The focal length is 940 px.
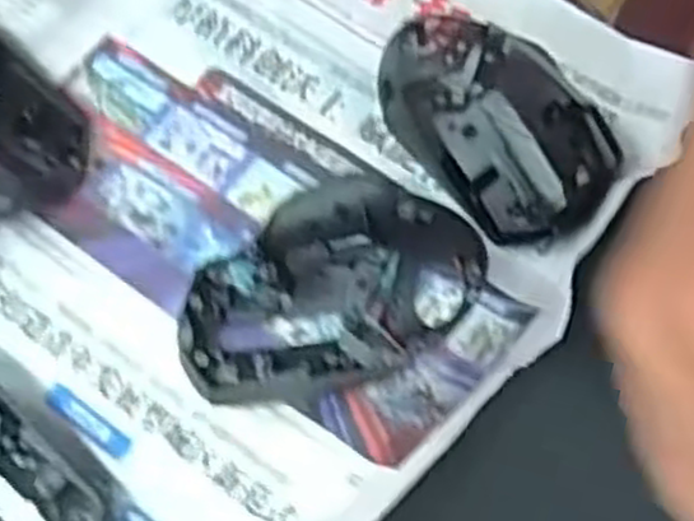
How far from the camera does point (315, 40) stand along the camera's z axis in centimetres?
41.8

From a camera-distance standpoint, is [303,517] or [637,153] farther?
[637,153]

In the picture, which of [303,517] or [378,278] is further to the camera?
[378,278]

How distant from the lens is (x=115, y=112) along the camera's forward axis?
0.412 meters

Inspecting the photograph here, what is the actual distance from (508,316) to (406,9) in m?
0.151

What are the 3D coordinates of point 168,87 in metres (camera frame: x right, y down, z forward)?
(-0.078, -0.076, 0.415)

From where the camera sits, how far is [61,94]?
40.9cm

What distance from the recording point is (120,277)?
384 millimetres

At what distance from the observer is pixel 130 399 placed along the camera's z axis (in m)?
0.363

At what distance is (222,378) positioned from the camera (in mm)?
350

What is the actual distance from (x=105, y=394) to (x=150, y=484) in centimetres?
4.0

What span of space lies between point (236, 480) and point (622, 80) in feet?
0.746

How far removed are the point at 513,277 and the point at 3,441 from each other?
0.659 ft

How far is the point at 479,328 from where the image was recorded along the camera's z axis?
14.11 inches

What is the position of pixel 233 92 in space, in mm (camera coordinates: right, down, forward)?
(-49, -73, 411)

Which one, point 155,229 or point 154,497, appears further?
point 155,229

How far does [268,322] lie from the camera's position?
1.211 feet

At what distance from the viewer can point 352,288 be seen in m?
0.368

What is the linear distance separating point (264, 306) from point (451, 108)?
0.108 m

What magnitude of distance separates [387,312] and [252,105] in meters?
0.113

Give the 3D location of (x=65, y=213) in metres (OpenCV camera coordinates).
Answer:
(-0.116, -0.020, 0.396)
